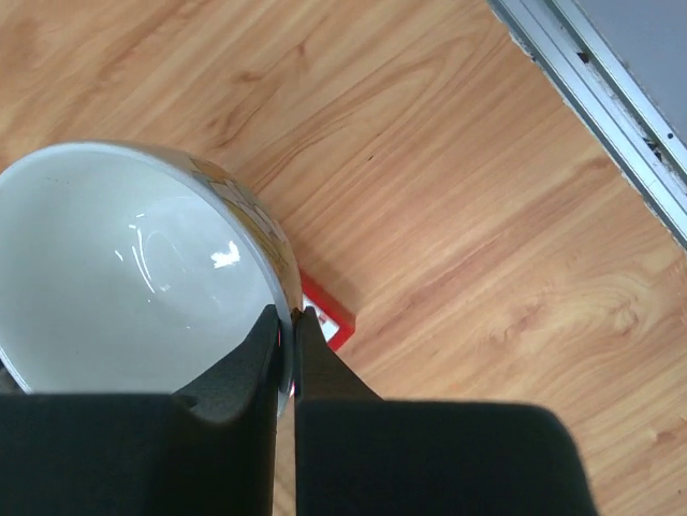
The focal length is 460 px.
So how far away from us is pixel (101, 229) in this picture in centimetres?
16.8cm.

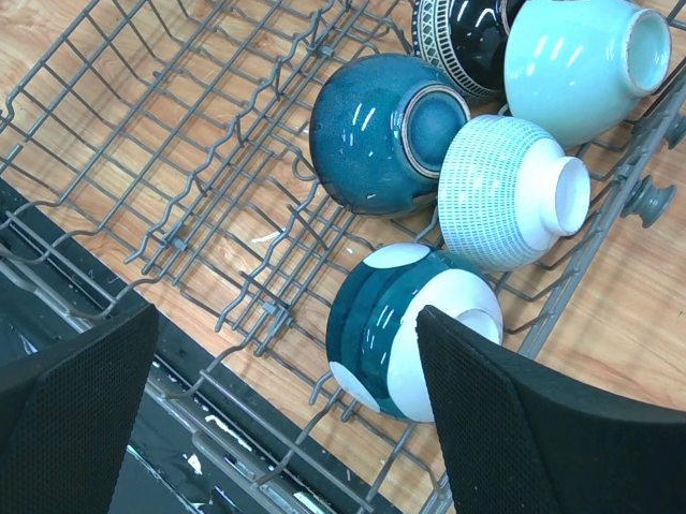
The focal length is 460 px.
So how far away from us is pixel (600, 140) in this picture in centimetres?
38.8cm.

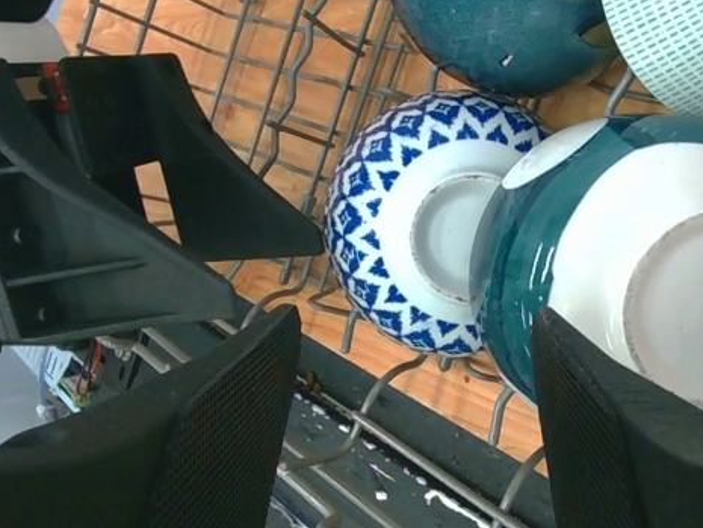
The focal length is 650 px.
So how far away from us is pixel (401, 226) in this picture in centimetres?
23.5cm.

